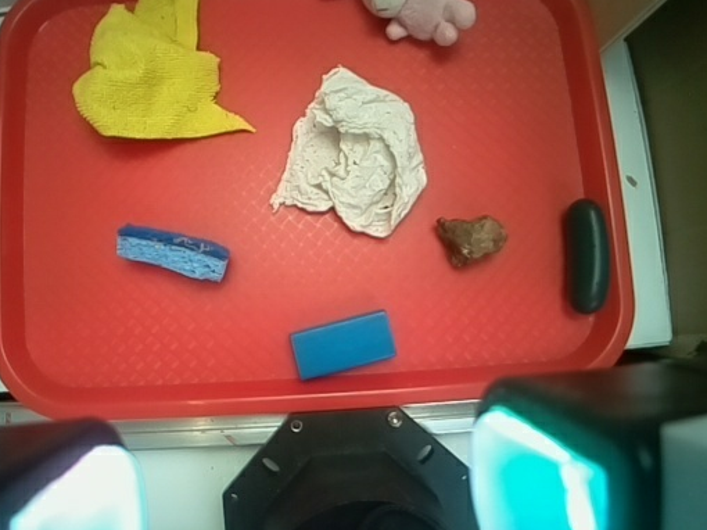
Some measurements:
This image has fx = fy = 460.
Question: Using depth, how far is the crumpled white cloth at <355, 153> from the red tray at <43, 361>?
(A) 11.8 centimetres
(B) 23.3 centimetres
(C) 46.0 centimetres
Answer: B

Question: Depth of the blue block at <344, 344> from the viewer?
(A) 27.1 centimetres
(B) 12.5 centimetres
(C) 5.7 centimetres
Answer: A

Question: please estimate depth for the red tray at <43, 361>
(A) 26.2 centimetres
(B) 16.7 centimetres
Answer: A

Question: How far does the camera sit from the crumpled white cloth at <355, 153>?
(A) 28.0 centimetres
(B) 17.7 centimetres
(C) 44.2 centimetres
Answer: A

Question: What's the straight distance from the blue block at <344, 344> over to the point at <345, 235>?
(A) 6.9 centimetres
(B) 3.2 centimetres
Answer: A

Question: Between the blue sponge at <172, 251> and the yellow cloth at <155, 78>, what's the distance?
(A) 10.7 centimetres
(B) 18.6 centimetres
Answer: A

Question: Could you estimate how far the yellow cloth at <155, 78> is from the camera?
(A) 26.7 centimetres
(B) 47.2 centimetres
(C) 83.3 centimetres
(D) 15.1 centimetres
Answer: A

